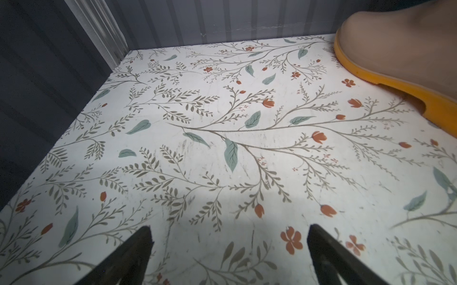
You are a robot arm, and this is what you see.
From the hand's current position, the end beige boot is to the right.
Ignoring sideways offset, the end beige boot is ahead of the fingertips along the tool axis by 0.15 m.
